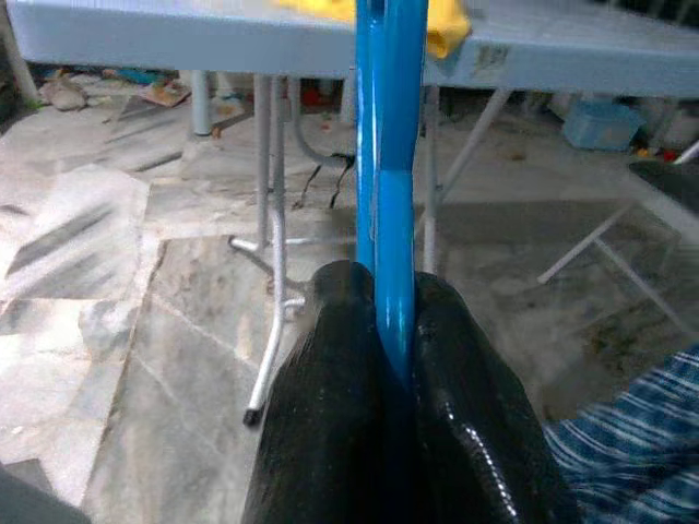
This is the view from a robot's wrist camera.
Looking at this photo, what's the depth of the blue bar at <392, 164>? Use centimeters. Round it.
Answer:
About 9 cm.
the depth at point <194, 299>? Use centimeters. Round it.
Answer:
Roughly 111 cm.
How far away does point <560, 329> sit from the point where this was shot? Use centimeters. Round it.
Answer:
Its depth is about 115 cm.
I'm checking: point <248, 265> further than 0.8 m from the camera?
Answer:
yes
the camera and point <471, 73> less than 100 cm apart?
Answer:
yes
